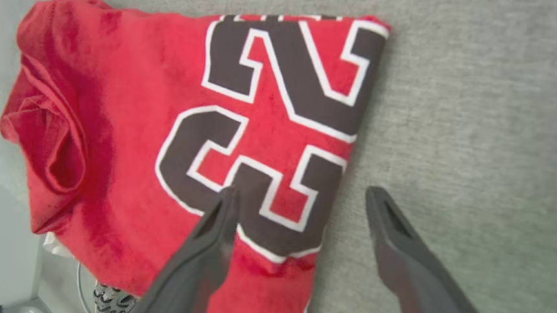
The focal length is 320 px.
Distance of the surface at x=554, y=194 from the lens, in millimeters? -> 88 millimeters
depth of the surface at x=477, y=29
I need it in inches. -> 4.0 inches
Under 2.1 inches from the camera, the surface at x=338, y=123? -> nope
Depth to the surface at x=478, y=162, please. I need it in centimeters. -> 10.0 centimeters
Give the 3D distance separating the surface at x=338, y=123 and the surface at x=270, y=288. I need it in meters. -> 0.072 meters
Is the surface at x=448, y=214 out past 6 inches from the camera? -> nope
